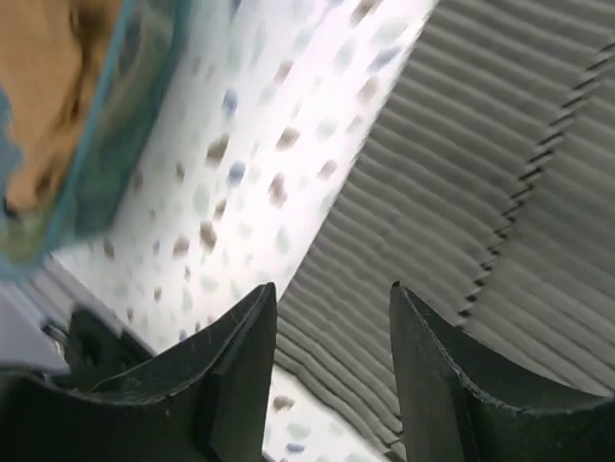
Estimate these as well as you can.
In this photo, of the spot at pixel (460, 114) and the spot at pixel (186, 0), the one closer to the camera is the spot at pixel (460, 114).
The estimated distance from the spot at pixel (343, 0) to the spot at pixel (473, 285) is 18.8 centimetres.
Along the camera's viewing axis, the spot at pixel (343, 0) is 29.4 centimetres out.
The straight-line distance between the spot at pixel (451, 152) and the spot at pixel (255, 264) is 16.6 centimetres.
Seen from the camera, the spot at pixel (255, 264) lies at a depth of 35.6 centimetres.
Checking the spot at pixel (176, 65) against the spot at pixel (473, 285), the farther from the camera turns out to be the spot at pixel (176, 65).
